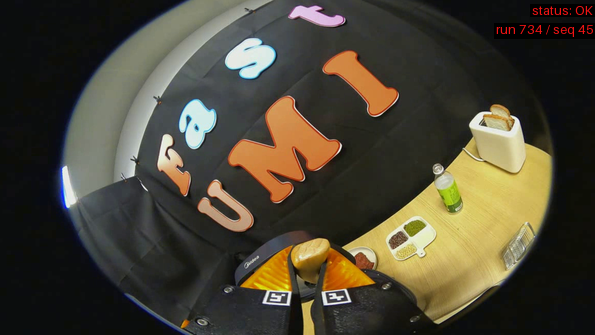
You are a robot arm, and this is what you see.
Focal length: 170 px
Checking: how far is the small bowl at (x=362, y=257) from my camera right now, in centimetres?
49.7 cm
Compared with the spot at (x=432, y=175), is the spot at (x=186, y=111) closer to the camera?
no
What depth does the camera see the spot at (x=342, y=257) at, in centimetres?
10.6 cm
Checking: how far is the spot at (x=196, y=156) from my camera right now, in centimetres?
69.9 cm
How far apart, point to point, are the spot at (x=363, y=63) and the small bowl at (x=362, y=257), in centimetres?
82.8 cm
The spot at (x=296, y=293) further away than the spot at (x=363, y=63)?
no
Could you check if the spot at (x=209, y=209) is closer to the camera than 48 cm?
no
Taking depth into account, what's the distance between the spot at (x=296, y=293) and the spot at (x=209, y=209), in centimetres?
90.2 cm
